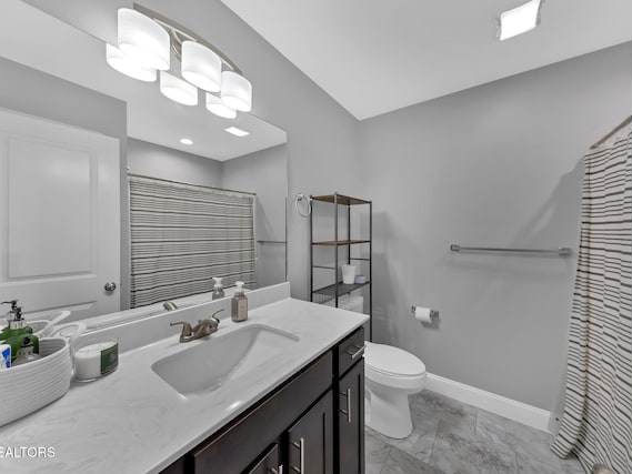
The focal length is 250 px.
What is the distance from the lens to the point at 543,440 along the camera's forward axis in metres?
1.62

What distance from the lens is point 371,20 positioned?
1368 mm

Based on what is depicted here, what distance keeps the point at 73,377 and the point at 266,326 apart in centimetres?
62

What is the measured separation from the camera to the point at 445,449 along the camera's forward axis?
60.1 inches

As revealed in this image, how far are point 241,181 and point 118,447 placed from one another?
109cm

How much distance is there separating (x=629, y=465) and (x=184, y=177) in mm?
2181

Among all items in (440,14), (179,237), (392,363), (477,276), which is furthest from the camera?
(477,276)

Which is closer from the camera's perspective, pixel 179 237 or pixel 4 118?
pixel 4 118

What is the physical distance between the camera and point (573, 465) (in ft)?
4.71

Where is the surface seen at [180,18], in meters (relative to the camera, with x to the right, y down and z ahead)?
(-0.59, -0.95, 1.09)

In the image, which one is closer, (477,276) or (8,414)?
(8,414)

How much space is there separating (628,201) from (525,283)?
2.67 ft

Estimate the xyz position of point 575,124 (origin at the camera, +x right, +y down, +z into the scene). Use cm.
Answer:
(163, -70, 163)

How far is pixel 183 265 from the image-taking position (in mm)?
1096

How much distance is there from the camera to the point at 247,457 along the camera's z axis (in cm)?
64

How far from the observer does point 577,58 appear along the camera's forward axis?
1.63m

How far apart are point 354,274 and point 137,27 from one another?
1.93 metres

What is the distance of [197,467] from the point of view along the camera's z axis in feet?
1.71

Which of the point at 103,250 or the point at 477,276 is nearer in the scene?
the point at 103,250

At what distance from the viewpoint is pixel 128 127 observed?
93 cm

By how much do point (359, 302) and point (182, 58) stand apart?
1901mm

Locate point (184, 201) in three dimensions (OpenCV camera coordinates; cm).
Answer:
(-57, -15, 109)

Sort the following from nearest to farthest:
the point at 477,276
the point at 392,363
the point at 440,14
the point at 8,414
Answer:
1. the point at 8,414
2. the point at 440,14
3. the point at 392,363
4. the point at 477,276
